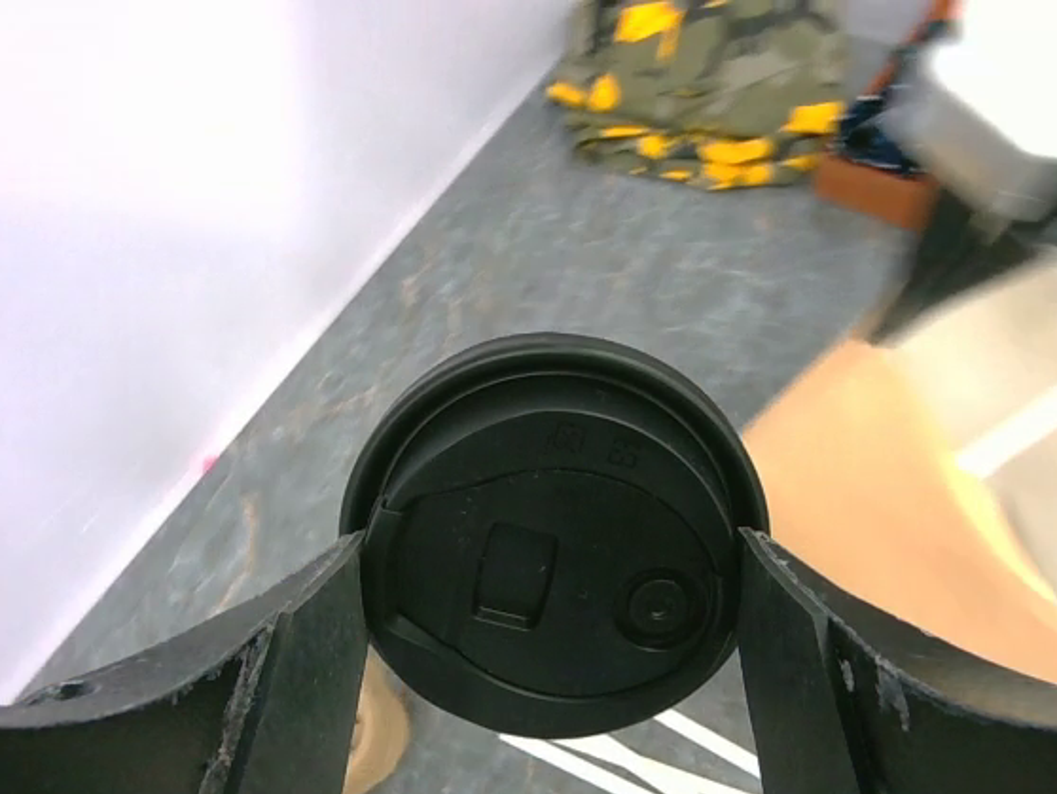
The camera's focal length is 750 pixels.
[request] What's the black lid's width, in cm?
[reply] I'd say 7.9 centimeters.
